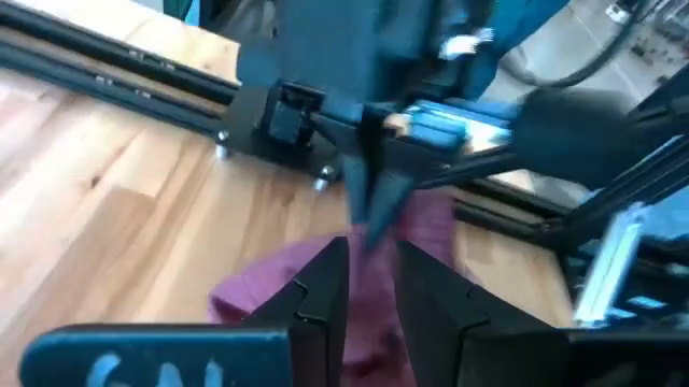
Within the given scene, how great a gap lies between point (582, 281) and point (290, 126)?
0.372 metres

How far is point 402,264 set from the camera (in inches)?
3.67

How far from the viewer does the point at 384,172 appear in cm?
17.9

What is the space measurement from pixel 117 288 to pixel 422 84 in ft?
0.811

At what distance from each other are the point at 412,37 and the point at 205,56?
15.78 inches

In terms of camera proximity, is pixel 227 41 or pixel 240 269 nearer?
pixel 240 269

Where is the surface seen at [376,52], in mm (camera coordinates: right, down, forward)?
(10, -48, 115)

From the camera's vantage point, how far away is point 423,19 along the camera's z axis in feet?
0.374

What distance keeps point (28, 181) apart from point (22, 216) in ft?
0.111

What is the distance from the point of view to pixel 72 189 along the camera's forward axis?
10.98 inches

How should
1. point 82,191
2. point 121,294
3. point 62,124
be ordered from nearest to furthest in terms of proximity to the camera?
1. point 121,294
2. point 82,191
3. point 62,124

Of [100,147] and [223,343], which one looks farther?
[100,147]

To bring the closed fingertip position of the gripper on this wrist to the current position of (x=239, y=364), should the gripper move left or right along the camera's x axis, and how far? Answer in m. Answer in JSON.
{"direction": "left", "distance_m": 0.021}

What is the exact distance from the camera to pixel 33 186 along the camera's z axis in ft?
0.885

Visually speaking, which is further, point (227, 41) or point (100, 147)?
point (227, 41)

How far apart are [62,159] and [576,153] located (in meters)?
0.363

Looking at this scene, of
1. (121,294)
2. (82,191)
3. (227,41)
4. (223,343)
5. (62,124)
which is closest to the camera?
(223,343)

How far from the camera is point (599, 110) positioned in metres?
0.126

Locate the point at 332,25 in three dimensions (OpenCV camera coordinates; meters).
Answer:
(-0.005, -0.057, 0.115)

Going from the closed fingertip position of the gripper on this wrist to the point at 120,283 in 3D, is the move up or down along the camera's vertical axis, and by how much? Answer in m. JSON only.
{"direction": "down", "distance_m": 0.044}

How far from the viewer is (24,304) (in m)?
0.223

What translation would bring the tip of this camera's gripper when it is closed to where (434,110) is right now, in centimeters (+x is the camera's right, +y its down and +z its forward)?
(3.0, -5.9, 4.9)

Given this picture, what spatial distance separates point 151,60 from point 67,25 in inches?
3.72

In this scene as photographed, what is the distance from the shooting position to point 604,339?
3.6 cm

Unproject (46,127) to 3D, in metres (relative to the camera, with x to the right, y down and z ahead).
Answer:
(-0.265, -0.061, 0.304)

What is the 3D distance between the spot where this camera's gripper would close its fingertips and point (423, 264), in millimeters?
25

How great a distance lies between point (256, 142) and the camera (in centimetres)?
34.9
